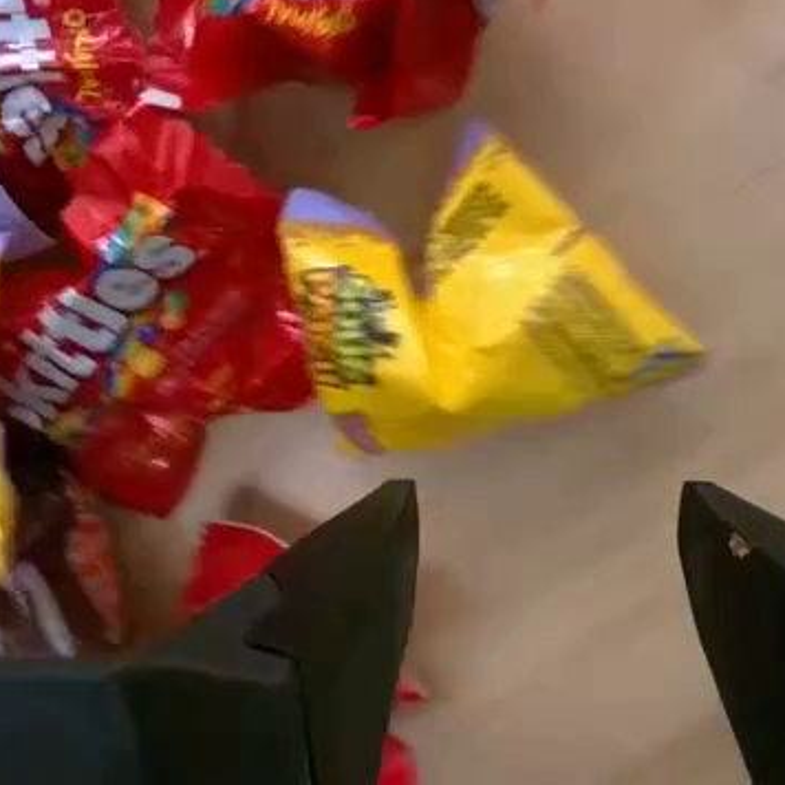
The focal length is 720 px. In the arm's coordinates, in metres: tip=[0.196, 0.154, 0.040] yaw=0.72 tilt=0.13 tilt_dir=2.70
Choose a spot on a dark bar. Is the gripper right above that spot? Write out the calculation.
Dark bar: pixel (60, 570)
Where the gripper would land: (550, 426)
Error right in the picture ≈ -0.107 m
Error up in the picture ≈ -0.028 m
Picture right, in the arm's axes = (cos(yaw), sin(yaw)) = (cos(0.72), sin(0.72)) = (0.752, 0.659)
Picture up, in the arm's axes = (-sin(yaw), cos(yaw)) = (-0.659, 0.752)
Move = error right × picture right + error up × picture up = -0.107 × (0.752, 0.659) + (-0.028) × (-0.659, 0.752) = (-0.062, -0.092) m
New position = tip + move = (0.196, 0.154) + (-0.062, -0.092) = (0.134, 0.062) m
Distance to move = √((-0.062)² + (-0.092)²) = 0.111 m
Lined up (within 0.02 m)? 0.111 ≥ 0.02, so no
